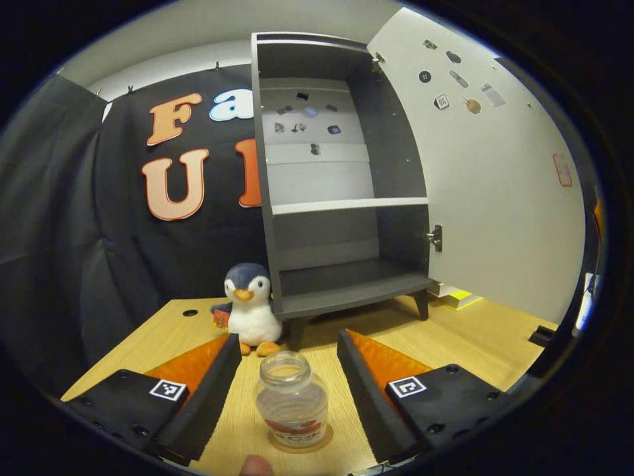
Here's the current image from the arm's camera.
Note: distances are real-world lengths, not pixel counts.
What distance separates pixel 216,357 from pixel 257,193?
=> 77.4 cm
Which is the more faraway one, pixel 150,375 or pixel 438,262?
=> pixel 438,262
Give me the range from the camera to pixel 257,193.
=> 79.9 cm
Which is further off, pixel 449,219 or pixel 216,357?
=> pixel 449,219
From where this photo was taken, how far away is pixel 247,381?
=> 30.8 cm
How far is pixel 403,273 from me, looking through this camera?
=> 51.9 cm
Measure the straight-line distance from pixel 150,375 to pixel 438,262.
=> 50.7 cm
